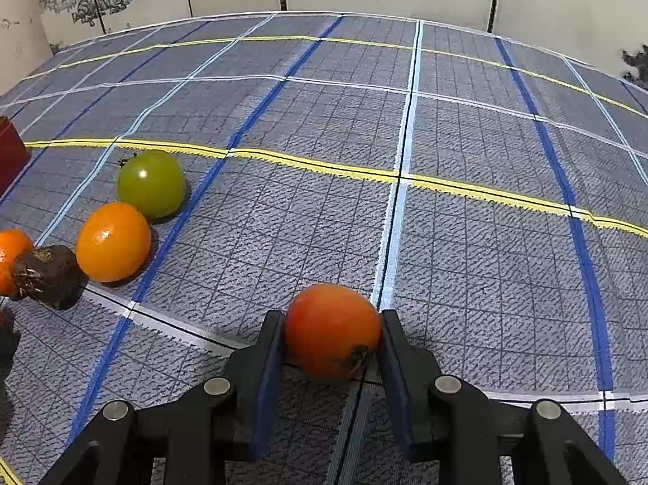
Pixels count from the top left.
viewer distance to the orange-red tomato at pixel 330,328:
10.0 centimeters
the orange-red tomato at pixel 330,328 physical width:
3.0 centimeters
